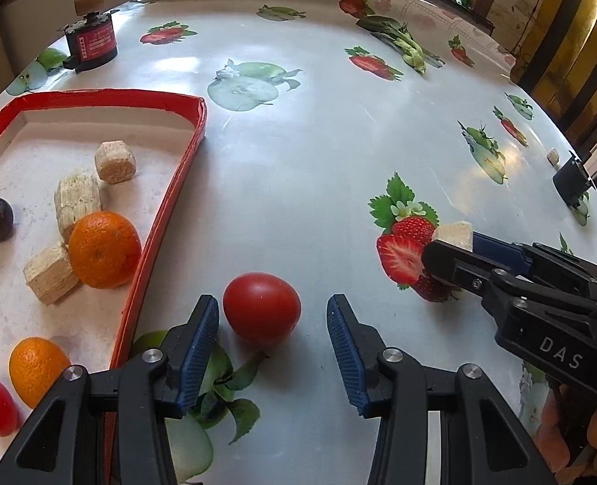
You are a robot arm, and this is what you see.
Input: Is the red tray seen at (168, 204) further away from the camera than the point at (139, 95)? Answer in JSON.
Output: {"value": false}
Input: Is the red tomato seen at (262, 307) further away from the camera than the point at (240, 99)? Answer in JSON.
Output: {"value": false}
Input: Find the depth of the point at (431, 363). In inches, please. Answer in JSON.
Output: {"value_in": 5.5}
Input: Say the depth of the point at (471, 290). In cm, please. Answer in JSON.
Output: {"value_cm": 12.0}
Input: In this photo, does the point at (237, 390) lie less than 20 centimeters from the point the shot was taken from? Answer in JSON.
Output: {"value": true}
